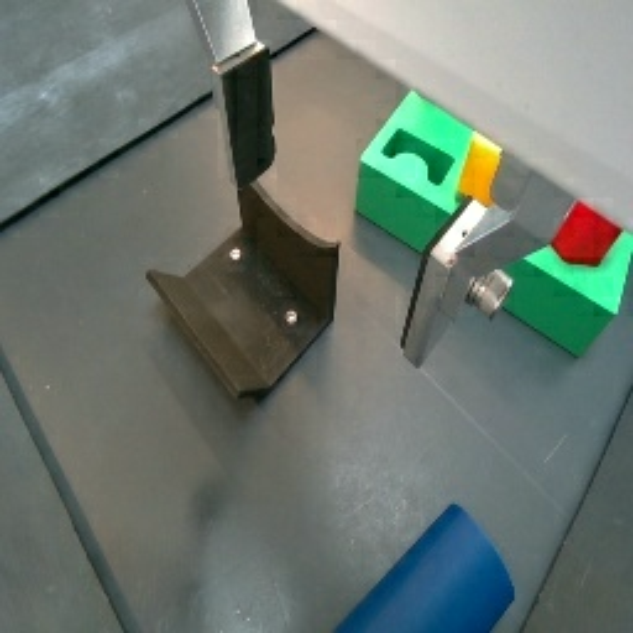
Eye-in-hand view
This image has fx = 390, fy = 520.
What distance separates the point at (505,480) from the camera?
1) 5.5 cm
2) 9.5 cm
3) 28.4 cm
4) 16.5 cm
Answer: 3) 28.4 cm
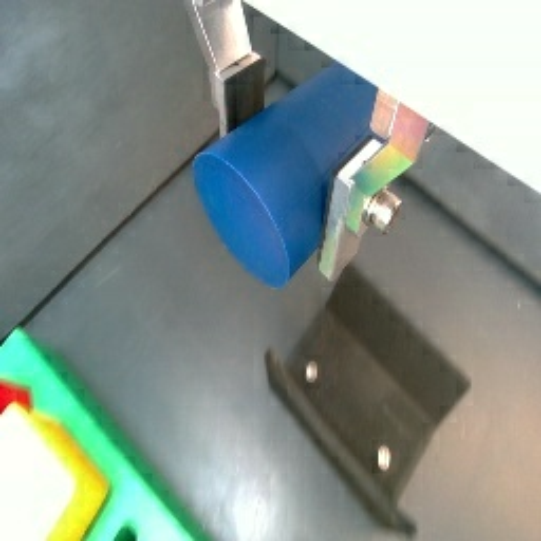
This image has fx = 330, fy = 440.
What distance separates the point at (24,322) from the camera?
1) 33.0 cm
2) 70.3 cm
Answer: 1) 33.0 cm
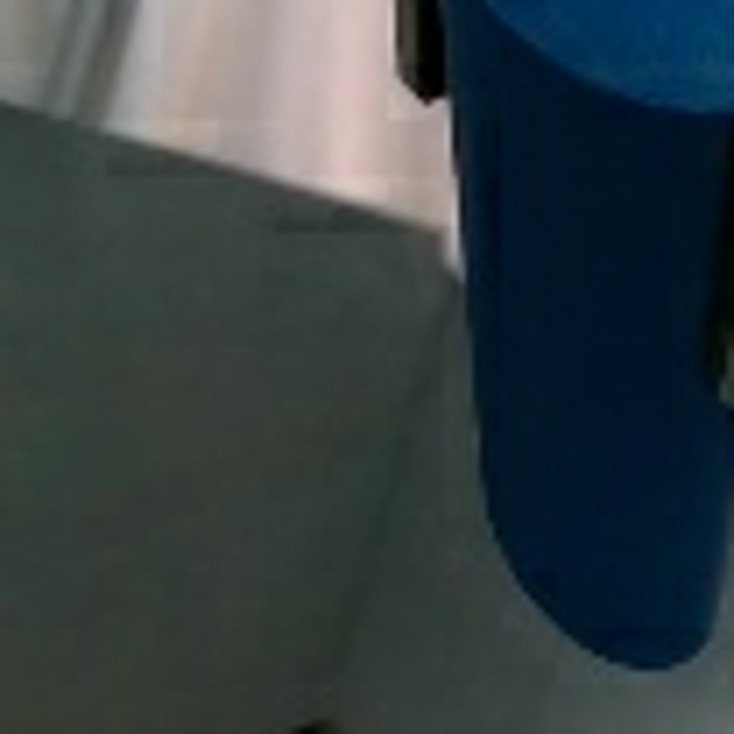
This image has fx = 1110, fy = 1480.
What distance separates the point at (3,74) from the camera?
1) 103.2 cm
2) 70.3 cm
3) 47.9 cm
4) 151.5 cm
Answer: 1) 103.2 cm
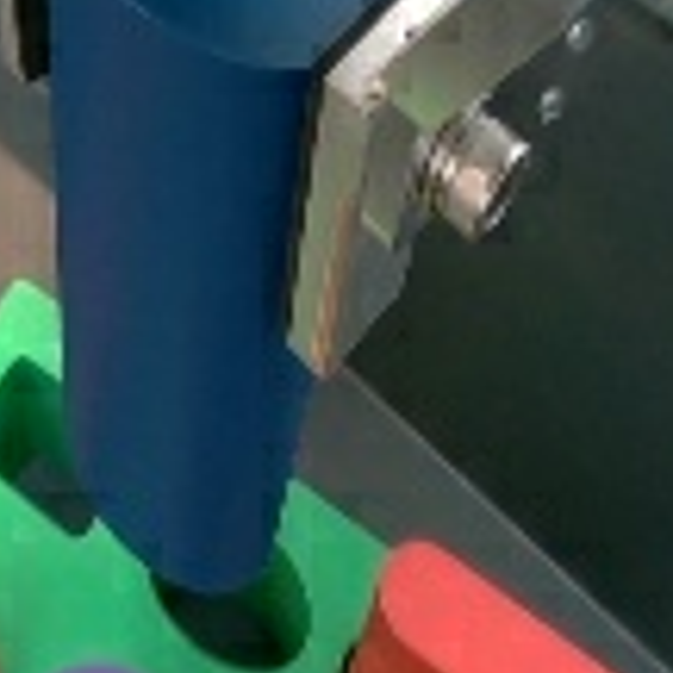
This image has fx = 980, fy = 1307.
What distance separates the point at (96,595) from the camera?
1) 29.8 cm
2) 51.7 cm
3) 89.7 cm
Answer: 1) 29.8 cm
